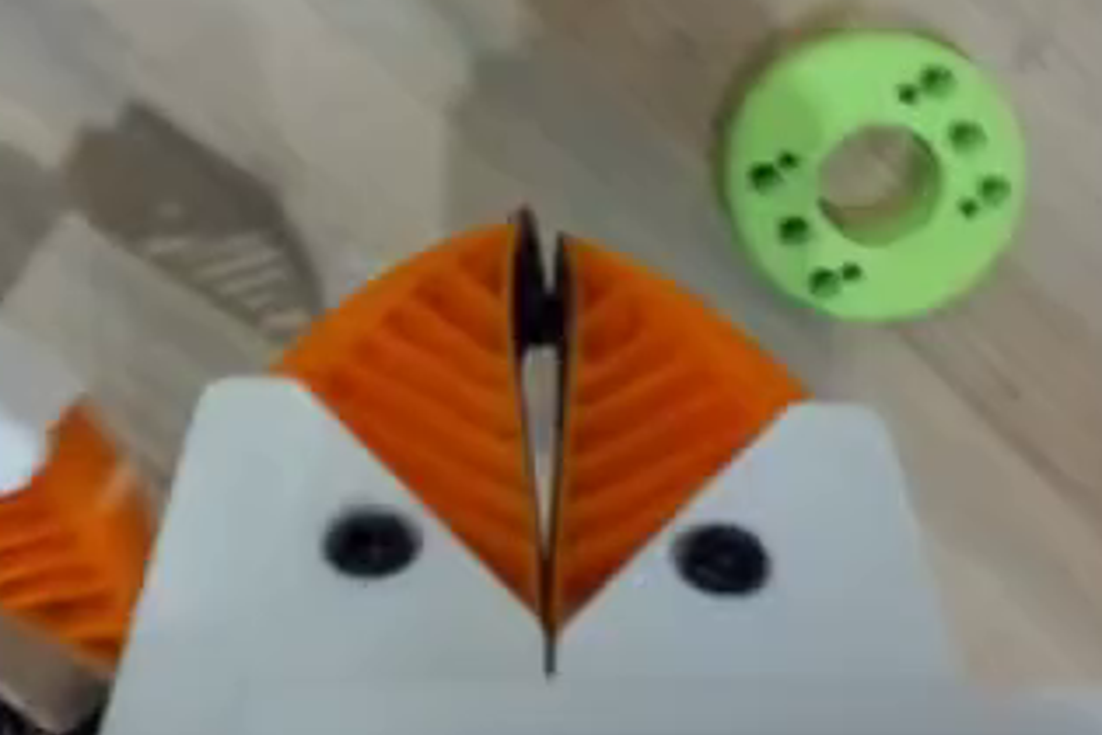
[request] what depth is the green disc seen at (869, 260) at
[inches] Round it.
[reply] Estimated at 16 inches.
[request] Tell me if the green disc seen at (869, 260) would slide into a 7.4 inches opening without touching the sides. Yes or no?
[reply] yes
